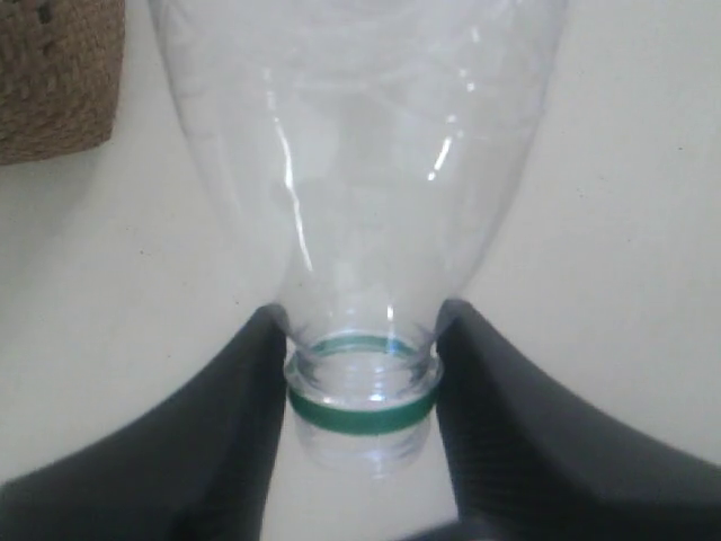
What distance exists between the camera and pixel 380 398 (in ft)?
0.36

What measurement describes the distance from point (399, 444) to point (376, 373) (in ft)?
0.05

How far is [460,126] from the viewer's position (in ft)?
1.14

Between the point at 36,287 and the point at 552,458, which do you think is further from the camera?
the point at 36,287

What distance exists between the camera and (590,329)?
0.34 meters

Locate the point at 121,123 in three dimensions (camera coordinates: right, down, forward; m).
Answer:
(-0.150, -0.077, 0.353)

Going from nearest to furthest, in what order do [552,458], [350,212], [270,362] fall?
1. [552,458]
2. [270,362]
3. [350,212]

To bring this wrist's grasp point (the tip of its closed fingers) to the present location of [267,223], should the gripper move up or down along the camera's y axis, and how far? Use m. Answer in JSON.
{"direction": "up", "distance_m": 0.045}

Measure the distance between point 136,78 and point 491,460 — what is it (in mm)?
341

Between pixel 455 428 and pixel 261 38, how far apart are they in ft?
0.96

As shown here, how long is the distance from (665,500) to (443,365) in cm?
7.0

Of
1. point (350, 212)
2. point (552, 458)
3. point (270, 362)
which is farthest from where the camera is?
point (350, 212)

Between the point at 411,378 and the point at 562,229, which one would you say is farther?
the point at 562,229

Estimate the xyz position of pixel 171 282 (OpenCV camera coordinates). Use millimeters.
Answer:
(-117, 23, 349)

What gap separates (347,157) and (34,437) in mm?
260

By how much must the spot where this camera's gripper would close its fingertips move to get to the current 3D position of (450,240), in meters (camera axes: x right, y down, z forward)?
(0.055, -0.035, 0.223)

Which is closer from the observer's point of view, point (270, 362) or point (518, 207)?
point (270, 362)

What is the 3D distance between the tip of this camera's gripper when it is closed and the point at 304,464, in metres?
0.25

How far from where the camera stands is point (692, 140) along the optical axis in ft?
1.12

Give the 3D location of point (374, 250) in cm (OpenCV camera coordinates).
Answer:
(1.0, 0.3, 33.6)

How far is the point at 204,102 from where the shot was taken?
0.35 metres

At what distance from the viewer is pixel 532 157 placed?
0.34 metres

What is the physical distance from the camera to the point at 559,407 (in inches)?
3.04

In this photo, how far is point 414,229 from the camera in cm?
33.9

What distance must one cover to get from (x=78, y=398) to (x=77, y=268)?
80 millimetres

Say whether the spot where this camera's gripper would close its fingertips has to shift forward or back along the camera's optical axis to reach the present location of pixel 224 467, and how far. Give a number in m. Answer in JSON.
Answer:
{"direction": "back", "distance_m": 0.038}

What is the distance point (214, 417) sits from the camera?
0.258ft
